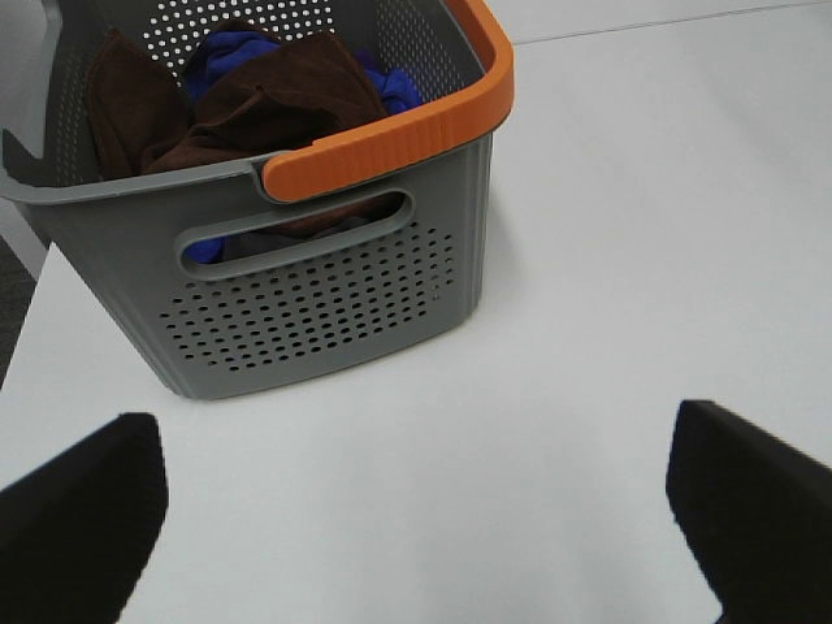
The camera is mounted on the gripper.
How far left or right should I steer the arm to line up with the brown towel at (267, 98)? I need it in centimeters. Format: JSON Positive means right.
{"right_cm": -9.7}
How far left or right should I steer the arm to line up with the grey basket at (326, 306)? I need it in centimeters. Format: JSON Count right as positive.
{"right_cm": -4.7}
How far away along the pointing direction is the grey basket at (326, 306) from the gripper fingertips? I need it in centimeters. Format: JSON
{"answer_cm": 24.5}
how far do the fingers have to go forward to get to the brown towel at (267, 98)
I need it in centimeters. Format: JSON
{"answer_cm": 36.8}
